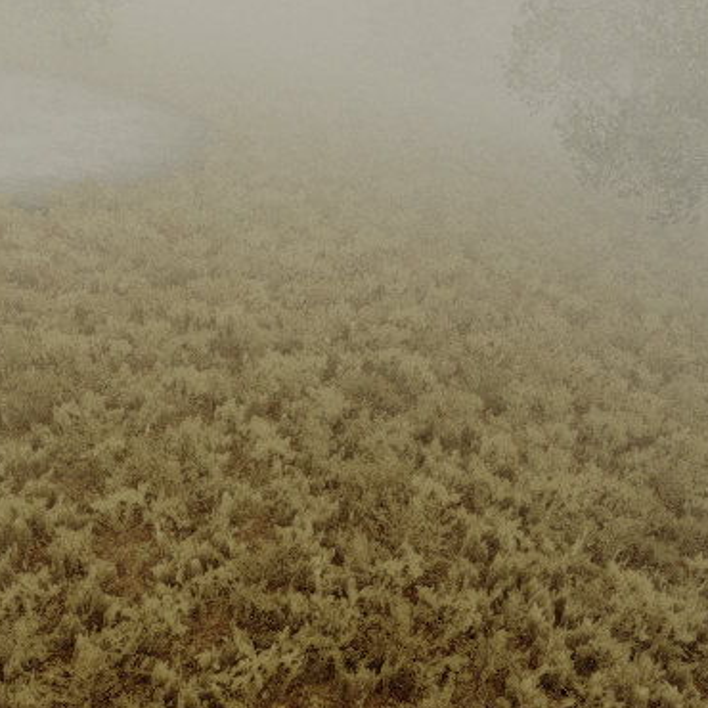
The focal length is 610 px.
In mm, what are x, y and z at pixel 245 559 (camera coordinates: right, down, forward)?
(-958, 1841, 5653)

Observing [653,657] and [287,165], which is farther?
[287,165]

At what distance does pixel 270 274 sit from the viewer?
1099 cm

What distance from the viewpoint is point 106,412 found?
7231 mm

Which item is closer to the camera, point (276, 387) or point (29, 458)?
point (29, 458)

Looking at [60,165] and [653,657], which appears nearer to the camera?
[653,657]

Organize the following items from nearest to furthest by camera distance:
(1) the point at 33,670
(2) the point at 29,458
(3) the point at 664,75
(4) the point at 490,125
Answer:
1. (1) the point at 33,670
2. (2) the point at 29,458
3. (3) the point at 664,75
4. (4) the point at 490,125

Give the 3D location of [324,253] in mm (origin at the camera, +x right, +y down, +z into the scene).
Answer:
(-626, -2228, 13444)

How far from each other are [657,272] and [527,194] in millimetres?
5484

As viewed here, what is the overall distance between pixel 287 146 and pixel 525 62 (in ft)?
37.5

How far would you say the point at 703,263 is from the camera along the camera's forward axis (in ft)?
63.4

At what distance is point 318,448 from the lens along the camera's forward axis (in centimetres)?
743

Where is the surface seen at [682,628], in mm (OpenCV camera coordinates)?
(3379, 2811, 6213)

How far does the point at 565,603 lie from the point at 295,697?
289 centimetres

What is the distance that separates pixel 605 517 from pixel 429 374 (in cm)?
349

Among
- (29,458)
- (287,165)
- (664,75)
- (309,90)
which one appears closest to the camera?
(29,458)

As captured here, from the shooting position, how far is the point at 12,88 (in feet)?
70.3

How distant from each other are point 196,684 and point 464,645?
8.03ft

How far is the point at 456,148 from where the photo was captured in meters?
28.8

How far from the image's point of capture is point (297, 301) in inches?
423

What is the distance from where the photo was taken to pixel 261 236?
13.1m
